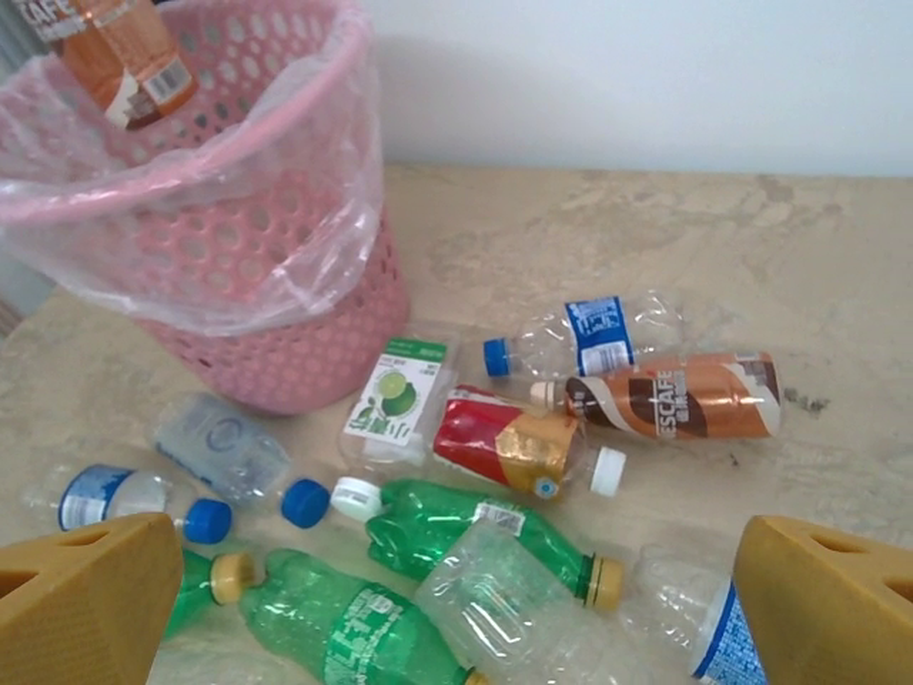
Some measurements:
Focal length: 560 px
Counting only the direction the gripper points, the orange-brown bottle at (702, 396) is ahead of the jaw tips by 23.9 centimeters.
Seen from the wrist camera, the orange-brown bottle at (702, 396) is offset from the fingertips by 15.7 centimeters to the right.
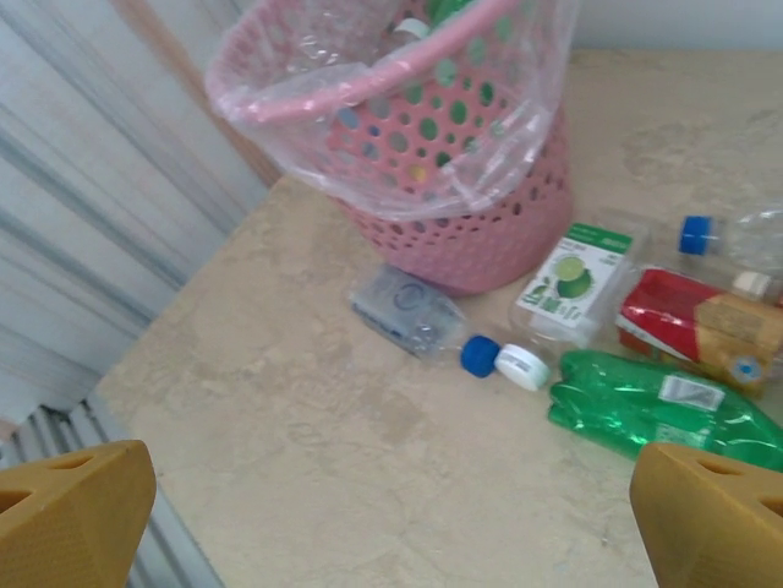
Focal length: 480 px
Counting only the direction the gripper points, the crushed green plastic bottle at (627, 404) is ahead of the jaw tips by 17.9 centimeters.
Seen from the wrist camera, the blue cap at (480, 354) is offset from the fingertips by 6.8 centimeters to the right.
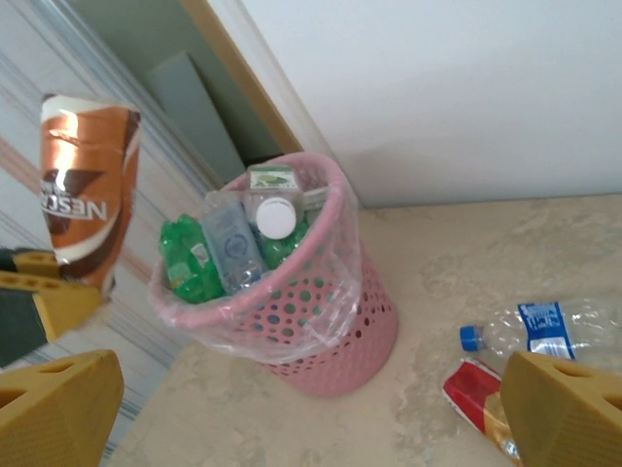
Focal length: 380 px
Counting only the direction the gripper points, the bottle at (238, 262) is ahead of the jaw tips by 28.7 centimeters.
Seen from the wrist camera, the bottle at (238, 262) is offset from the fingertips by 8.0 centimeters to the left.
